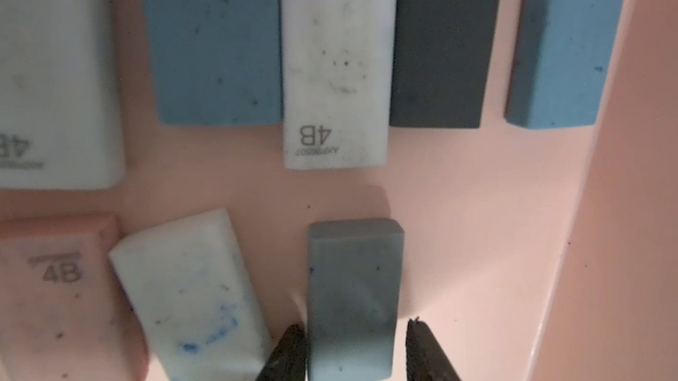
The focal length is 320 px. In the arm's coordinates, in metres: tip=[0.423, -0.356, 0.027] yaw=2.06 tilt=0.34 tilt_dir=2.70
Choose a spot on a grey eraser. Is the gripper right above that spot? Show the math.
Grey eraser: pixel (353, 282)
Where the gripper would land: (356, 346)
Offset right in the image: about -0.003 m
Offset up in the image: about 0.026 m
Image right, in the arm's axes = (cos(yaw), sin(yaw)) = (cos(2.06), sin(2.06)) = (-0.470, 0.883)
Image up, in the arm's axes = (-sin(yaw), cos(yaw)) = (-0.883, -0.470)
Move = offset right * image right + offset up * image up = -0.003 * (-0.470, 0.883) + 0.026 * (-0.883, -0.470) = (-0.022, -0.015) m
Goal = tip + move = (0.423, -0.356) + (-0.022, -0.015) = (0.401, -0.371) m
Distance to move = sqrt((-0.022)^2 + (-0.015)^2) = 0.027 m
Lined up (within 0.02 m)? 0.027 >= 0.02, so no
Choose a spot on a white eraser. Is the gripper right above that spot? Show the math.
White eraser: pixel (191, 301)
Where the gripper would land: (356, 346)
Offset right in the image: about -0.041 m
Offset up in the image: about 0.024 m
Image right, in the arm's axes = (cos(yaw), sin(yaw)) = (cos(2.06), sin(2.06)) = (-0.470, 0.883)
Image up, in the arm's axes = (-sin(yaw), cos(yaw)) = (-0.883, -0.470)
Move = offset right * image right + offset up * image up = -0.041 * (-0.470, 0.883) + 0.024 * (-0.883, -0.470) = (-0.002, -0.047) m
Goal = tip + move = (0.423, -0.356) + (-0.002, -0.047) = (0.421, -0.403) m
Distance to move = sqrt((-0.002)^2 + (-0.047)^2) = 0.047 m
Lined up (within 0.02 m)? 0.047 >= 0.02, so no
